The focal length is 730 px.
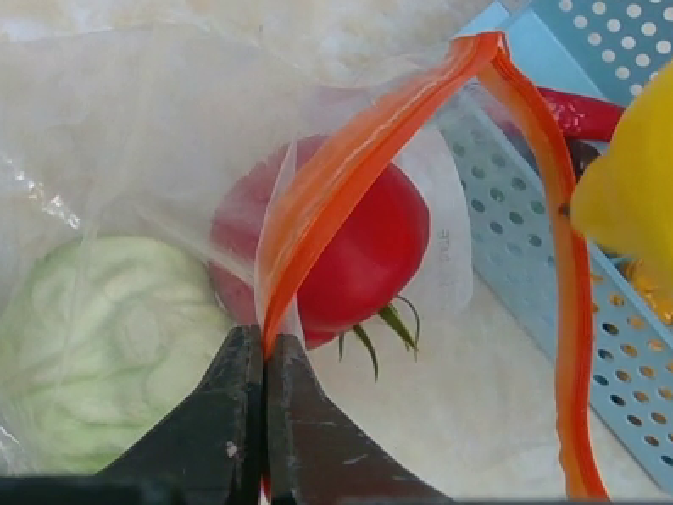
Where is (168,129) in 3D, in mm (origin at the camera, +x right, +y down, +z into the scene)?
(-85, -62, 361)

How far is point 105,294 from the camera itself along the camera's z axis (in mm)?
237

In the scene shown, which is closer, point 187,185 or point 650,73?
point 187,185

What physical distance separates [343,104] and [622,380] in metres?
0.211

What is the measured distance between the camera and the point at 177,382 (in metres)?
0.234

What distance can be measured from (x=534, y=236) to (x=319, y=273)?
0.180 m

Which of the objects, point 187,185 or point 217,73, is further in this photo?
point 217,73

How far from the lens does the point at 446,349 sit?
1.314 feet

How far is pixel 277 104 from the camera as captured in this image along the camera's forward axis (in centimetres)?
39.7

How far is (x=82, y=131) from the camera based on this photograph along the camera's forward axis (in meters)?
0.338

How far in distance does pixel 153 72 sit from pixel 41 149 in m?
0.074

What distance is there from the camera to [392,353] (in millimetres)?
384

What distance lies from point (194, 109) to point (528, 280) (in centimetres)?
19.7

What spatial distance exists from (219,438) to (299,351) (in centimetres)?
4.2

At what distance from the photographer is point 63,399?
0.229m

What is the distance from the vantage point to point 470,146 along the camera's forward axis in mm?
363

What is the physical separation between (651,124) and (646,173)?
11 millimetres

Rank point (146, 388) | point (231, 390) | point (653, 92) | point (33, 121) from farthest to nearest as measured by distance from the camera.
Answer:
point (33, 121) > point (146, 388) > point (653, 92) > point (231, 390)

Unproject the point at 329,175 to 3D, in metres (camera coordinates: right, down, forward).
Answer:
(-0.002, -0.015, 0.140)

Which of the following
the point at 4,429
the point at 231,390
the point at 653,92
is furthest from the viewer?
the point at 4,429

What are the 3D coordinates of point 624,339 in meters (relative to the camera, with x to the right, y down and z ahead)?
(0.141, 0.043, 0.378)

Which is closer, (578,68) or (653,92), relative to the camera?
(653,92)

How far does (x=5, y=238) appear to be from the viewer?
30.6 centimetres
